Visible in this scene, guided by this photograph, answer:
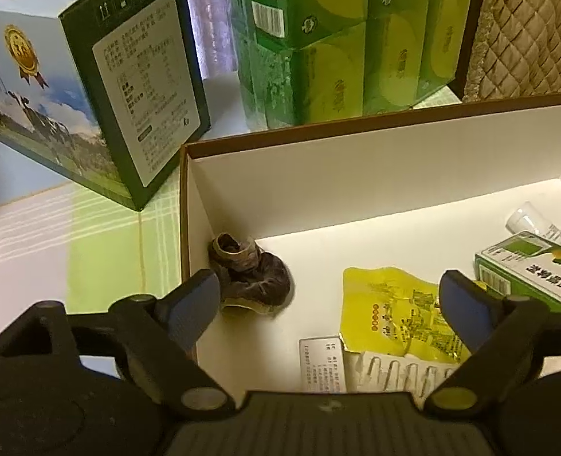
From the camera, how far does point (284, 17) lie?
27.3 centimetres

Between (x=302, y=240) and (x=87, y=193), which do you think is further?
(x=87, y=193)

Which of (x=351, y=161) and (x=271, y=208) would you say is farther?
(x=271, y=208)

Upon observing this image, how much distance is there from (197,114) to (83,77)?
0.525ft

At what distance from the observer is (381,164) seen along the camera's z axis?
302 mm

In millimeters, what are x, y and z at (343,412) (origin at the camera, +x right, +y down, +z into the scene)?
(9, 29, 61)

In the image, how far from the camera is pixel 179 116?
1.248 feet

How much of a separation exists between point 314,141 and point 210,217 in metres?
0.102

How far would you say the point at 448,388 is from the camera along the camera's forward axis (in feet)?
0.209

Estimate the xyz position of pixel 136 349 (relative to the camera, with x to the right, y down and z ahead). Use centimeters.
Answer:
(-2.9, 2.5, 8.0)

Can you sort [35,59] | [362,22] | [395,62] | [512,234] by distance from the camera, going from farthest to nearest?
[395,62], [512,234], [362,22], [35,59]

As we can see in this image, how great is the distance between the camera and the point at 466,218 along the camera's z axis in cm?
35.2

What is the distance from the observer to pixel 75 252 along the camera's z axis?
14.23 inches

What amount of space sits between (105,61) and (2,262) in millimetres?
231

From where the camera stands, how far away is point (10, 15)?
0.240m

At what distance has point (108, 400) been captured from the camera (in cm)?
6.2

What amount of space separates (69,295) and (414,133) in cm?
30.9
